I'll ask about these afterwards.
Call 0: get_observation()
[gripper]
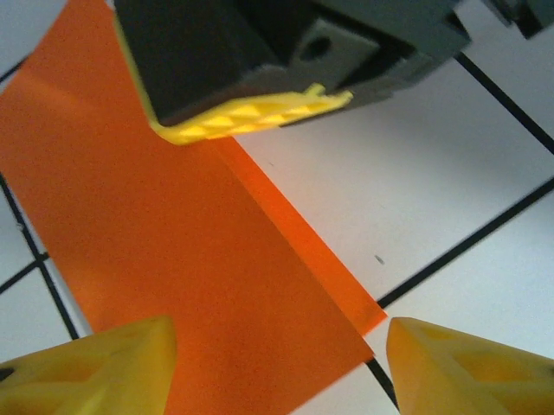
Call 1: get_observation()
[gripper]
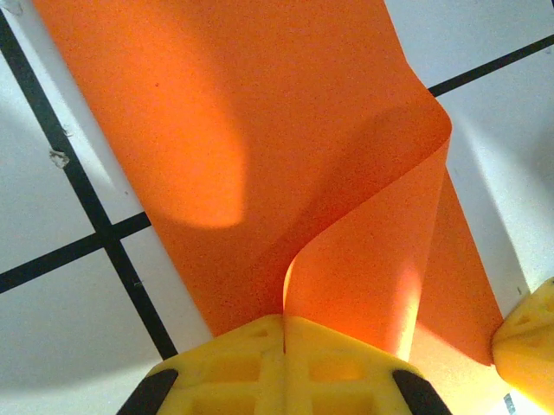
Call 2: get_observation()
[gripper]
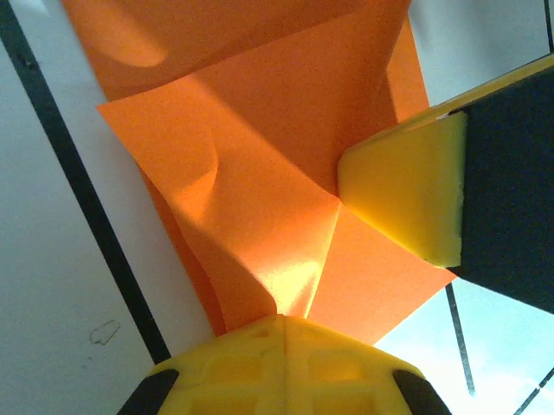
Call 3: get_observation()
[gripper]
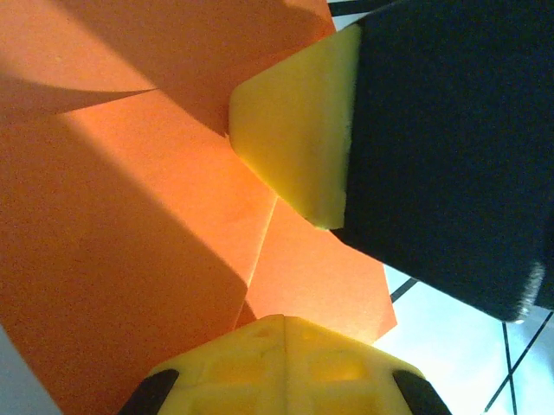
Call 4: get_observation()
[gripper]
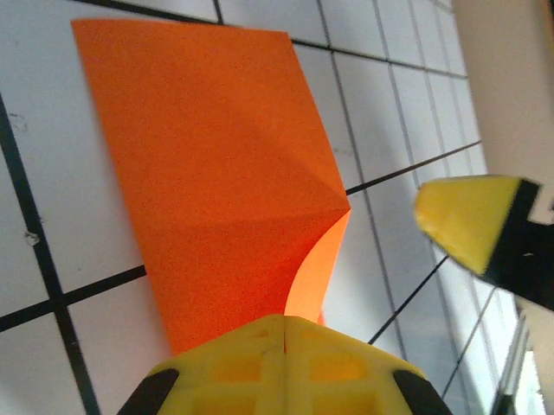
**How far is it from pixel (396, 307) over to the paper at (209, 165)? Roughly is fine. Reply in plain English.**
Between pixel (396, 307) and the paper at (209, 165), the distance is 19 centimeters.

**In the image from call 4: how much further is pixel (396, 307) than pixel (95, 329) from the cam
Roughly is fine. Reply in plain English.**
Behind pixel (95, 329), at a greater camera distance, sits pixel (396, 307), by 15 centimeters.

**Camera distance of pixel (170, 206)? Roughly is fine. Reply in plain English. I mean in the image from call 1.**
The scene depth at pixel (170, 206) is 9 centimeters.

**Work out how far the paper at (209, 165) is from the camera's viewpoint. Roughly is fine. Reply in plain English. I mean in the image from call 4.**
By my estimate, the paper at (209, 165) is 14 centimeters from the camera.

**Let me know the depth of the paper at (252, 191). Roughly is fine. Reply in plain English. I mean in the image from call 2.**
Measured from the camera, the paper at (252, 191) is 9 centimeters away.

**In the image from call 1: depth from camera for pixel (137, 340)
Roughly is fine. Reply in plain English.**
The camera is separated from pixel (137, 340) by 8 centimeters.

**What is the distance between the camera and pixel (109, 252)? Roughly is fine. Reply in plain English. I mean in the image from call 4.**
The scene depth at pixel (109, 252) is 12 centimeters.

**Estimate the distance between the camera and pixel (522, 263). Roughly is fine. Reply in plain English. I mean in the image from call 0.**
Measured from the camera, pixel (522, 263) is 12 centimeters away.

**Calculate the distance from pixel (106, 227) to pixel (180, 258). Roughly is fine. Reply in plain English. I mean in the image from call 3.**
The direct distance between pixel (106, 227) and pixel (180, 258) works out to 2 centimeters.

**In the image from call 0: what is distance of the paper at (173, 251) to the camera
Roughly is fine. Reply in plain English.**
The camera is separated from the paper at (173, 251) by 14 centimeters.

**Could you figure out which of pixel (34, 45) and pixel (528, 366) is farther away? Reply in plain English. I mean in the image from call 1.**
Given pixel (34, 45) and pixel (528, 366), the farther one from the lens is pixel (528, 366).

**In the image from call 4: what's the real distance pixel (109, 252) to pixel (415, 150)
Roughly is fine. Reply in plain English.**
distance from pixel (109, 252) to pixel (415, 150) is roughly 30 centimeters

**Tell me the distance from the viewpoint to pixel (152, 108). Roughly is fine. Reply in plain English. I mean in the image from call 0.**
The distance from the camera to pixel (152, 108) is 8 centimeters.

